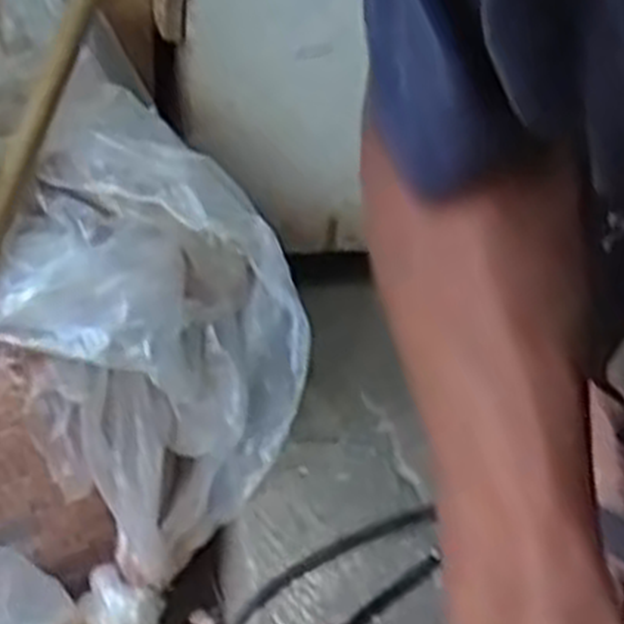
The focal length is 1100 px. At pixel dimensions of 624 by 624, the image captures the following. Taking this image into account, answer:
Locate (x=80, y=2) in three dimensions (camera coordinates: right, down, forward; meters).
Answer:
(-0.143, -0.192, 0.678)

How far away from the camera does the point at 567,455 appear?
0.356 meters

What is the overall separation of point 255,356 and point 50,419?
14.2 cm

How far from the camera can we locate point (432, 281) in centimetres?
37.8

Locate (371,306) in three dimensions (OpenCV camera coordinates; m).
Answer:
(0.045, -0.004, 0.857)

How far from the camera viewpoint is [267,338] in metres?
0.716

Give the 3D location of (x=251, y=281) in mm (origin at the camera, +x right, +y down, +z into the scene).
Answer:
(-40, -20, 719)

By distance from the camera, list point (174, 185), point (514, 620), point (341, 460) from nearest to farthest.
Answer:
point (514, 620) → point (174, 185) → point (341, 460)

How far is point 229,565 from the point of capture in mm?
702

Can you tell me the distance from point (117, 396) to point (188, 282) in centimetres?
8.5

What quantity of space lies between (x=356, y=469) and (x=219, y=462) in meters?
0.096

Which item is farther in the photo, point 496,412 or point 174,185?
point 174,185

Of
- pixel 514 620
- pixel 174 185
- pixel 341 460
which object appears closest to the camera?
pixel 514 620

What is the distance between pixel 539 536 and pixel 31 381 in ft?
1.262

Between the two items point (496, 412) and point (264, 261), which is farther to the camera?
point (264, 261)

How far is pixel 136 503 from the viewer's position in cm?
68.9

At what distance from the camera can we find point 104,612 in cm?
68.4

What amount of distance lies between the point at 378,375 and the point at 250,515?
0.162 metres

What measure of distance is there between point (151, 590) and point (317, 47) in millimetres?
395

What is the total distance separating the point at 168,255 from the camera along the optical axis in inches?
26.63

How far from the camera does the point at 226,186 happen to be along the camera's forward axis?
2.288ft

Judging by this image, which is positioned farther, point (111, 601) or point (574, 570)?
point (111, 601)

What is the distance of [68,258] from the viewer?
0.648 metres
